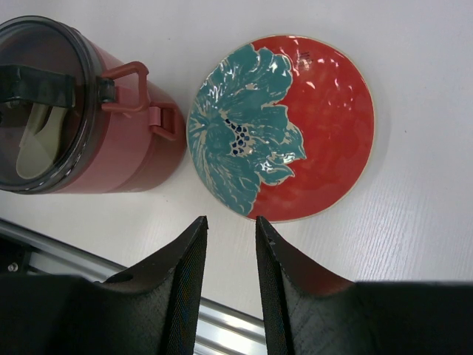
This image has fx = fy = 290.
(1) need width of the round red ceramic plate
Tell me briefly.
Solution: roughly 21.1 centimetres
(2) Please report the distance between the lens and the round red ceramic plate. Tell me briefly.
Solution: 34.2 centimetres, roughly.
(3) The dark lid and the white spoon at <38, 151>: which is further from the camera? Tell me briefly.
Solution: The white spoon is farther.
